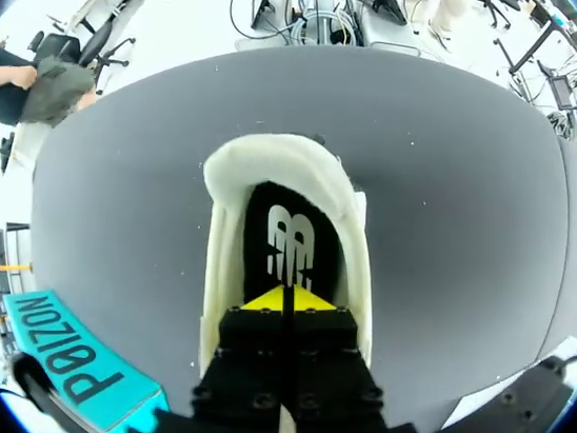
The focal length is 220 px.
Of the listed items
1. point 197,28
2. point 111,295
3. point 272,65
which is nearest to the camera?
point 272,65

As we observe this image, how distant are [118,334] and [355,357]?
32.0 cm

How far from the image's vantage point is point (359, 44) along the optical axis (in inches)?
27.65

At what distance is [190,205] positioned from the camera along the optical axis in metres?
0.19

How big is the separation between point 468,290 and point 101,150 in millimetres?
478

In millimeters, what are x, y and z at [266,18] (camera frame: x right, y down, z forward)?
(-87, -820, 644)

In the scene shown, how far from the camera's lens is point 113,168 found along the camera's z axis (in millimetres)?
218

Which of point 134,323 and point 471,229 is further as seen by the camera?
point 134,323

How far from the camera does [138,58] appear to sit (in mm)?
1197

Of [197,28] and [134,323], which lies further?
[197,28]

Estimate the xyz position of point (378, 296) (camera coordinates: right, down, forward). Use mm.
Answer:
(74, 66, 164)

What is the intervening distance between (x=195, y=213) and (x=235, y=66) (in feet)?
0.53

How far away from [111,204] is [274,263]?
0.24m

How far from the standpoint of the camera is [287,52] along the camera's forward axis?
0.19 meters

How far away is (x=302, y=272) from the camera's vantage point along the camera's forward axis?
0.412ft

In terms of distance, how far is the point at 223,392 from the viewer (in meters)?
0.05

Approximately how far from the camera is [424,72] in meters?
0.16
